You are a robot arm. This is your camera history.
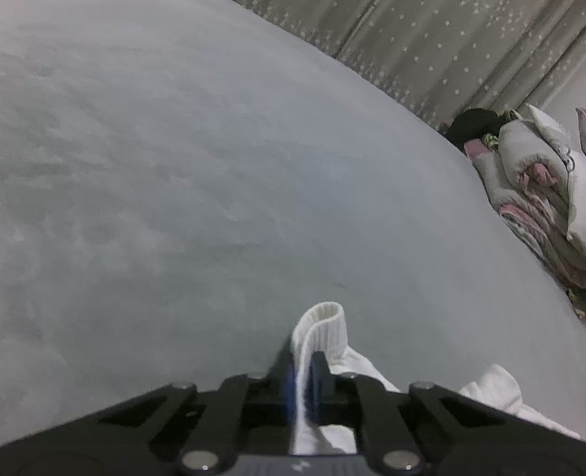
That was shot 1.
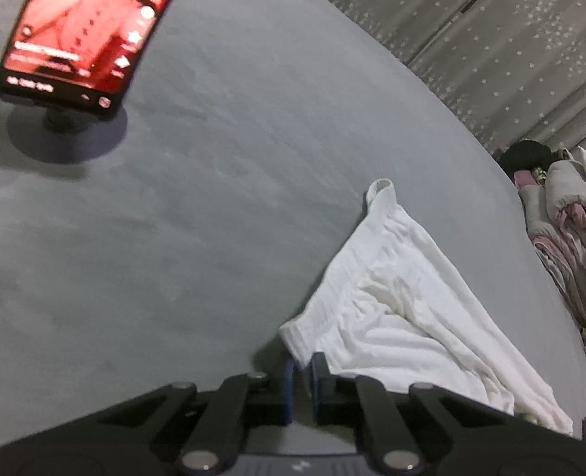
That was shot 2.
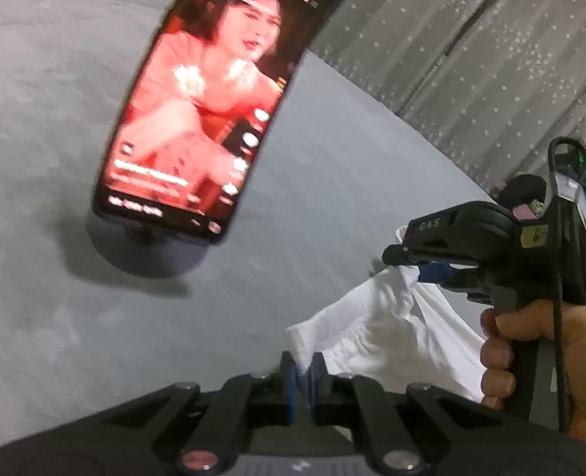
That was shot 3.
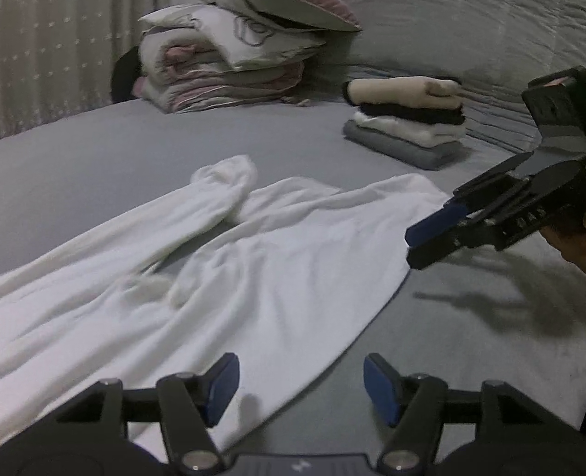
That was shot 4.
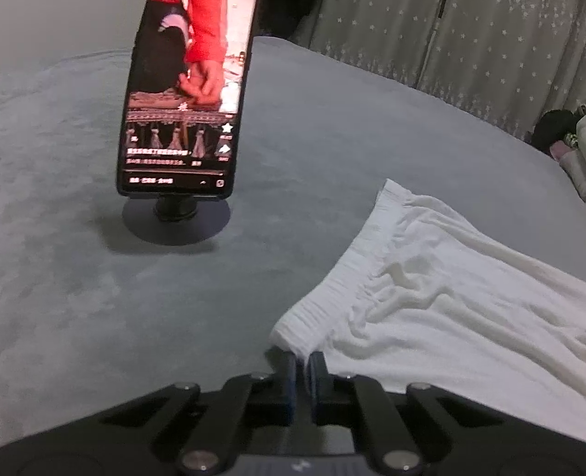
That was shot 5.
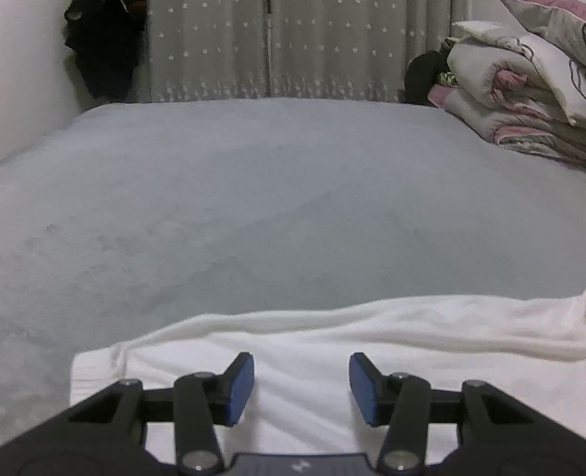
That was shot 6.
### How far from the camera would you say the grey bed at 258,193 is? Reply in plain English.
I'd say 15.4 inches.

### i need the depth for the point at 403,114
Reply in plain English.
39.6 inches, roughly.

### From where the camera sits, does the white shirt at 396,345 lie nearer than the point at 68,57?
yes

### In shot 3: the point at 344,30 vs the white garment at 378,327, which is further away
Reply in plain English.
Farther: the point at 344,30

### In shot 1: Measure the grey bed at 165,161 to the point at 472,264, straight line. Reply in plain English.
About 16.2 inches, straight-line.

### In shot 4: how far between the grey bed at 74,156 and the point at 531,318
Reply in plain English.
The distance is about 30.8 inches.

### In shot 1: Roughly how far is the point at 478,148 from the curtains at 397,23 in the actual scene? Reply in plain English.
It comes to 41.4 inches.

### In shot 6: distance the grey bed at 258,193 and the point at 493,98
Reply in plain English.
My estimate is 29.0 inches.

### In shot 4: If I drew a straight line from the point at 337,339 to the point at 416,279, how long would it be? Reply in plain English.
Estimated: 4.0 inches.

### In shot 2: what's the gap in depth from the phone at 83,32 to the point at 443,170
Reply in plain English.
18.3 inches more distance.

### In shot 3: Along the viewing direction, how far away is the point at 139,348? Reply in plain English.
That's 6.0 inches.

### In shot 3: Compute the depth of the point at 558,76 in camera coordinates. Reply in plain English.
The depth is 67.1 inches.

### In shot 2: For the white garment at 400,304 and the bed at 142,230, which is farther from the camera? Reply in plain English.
That would be the white garment.

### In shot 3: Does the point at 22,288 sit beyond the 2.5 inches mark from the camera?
yes

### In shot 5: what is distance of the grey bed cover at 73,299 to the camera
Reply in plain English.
About 6.3 inches.

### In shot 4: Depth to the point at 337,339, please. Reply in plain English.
8.4 inches.

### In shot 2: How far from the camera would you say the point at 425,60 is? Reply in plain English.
Close to 80.1 inches.

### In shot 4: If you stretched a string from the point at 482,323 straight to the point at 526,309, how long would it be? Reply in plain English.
2.2 inches

